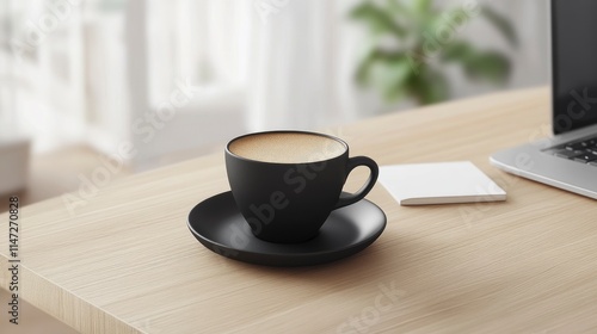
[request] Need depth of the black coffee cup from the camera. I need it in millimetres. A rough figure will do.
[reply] about 1070 mm
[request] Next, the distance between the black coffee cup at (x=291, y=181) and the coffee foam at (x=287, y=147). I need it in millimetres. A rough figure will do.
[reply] about 73 mm
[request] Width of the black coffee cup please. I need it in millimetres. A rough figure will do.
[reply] about 83 mm
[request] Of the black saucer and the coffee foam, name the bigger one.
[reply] the black saucer
